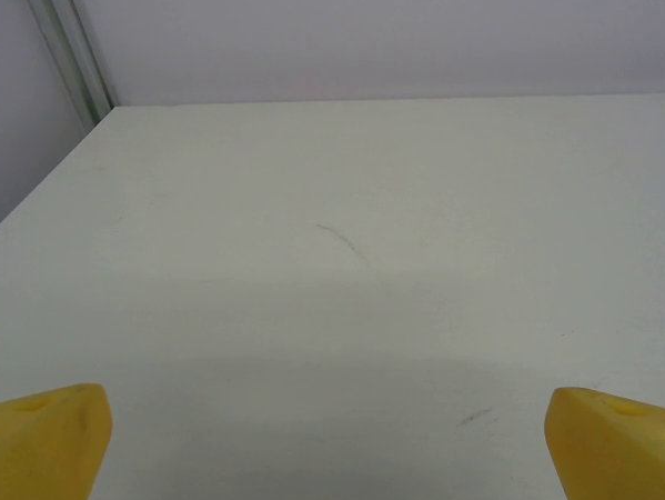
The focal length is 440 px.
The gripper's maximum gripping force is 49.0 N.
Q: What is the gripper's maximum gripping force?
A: The gripper's maximum gripping force is 49.0 N.
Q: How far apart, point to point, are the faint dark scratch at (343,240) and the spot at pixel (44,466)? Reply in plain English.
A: My estimate is 7.9 in.
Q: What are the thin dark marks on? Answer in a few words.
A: A flat, pale surface
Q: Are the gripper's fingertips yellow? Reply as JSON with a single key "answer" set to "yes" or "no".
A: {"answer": "yes"}
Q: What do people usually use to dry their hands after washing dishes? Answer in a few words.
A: A kitchen towel
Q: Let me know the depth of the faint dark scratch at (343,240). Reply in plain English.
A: Around 10.3 in.
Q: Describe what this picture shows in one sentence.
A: A mostly empty, off-white flat surface with a few faint dark marks is seen between two yellow gripper fingers, with pale walls behind it.
